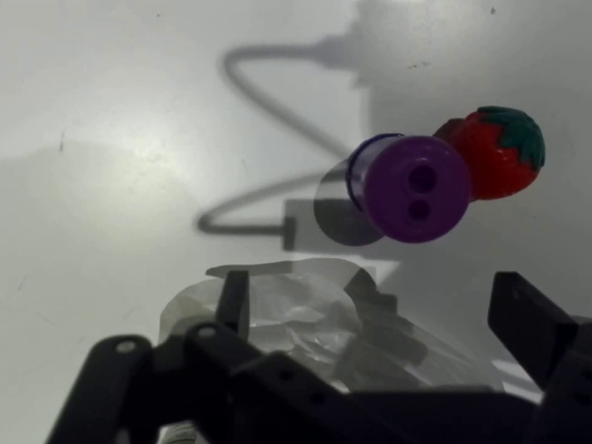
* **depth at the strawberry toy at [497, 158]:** 19.8 cm
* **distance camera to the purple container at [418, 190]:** 18.6 cm
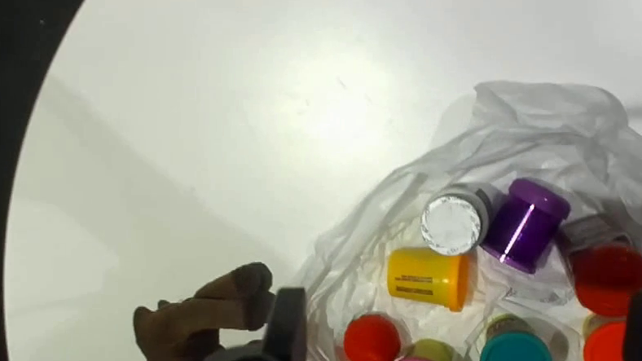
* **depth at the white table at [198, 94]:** 51.9 cm
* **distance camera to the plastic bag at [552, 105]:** 44.0 cm
